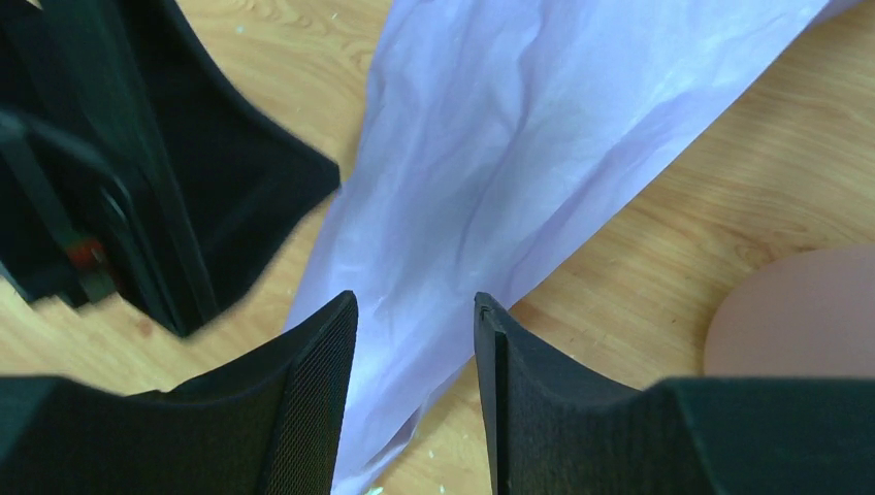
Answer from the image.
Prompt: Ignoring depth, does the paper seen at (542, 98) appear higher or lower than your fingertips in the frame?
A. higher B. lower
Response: A

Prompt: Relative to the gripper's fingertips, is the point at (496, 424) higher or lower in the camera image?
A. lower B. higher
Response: A

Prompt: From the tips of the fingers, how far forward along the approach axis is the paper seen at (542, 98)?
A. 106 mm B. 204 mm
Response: A

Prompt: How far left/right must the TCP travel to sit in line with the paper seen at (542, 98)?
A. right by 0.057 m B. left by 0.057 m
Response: A

